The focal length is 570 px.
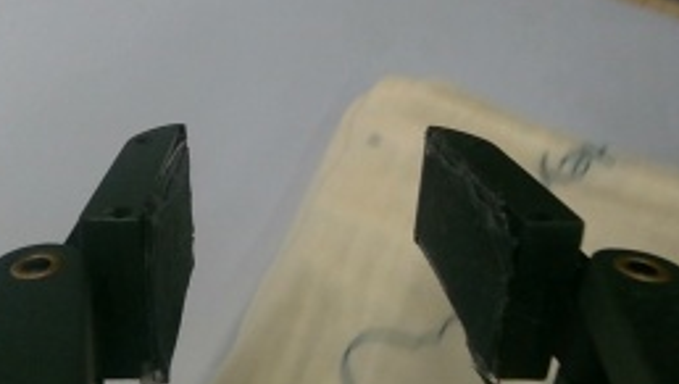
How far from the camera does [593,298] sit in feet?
0.247

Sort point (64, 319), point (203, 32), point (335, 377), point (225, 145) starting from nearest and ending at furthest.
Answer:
point (64, 319) < point (335, 377) < point (225, 145) < point (203, 32)

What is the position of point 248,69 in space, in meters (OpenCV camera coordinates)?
(-0.032, -0.042, 0.194)

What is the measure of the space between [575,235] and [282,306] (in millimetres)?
91

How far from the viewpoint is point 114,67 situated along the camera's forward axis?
0.620 ft

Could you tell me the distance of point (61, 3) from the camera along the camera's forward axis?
0.660 ft

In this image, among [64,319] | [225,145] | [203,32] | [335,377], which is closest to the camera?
[64,319]

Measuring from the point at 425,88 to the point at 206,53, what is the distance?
0.250 ft

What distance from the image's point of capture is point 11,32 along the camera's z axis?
0.192m

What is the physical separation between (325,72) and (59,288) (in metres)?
0.144

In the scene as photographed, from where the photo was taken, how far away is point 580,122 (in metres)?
0.198

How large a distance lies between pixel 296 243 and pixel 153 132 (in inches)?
2.69

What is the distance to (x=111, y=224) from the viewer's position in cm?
7.3

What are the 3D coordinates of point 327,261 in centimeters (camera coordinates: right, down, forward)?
(-0.4, 2.0, 16.1)

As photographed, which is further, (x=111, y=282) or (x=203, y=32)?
(x=203, y=32)

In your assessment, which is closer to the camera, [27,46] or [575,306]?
[575,306]

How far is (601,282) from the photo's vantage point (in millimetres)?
75

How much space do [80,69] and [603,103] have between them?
0.178 metres

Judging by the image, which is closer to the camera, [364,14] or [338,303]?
[338,303]

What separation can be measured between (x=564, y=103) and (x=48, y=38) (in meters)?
0.180

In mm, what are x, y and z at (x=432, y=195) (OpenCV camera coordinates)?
(16, 1, 106)

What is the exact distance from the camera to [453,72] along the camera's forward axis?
203mm

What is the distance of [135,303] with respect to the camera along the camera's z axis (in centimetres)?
7.6
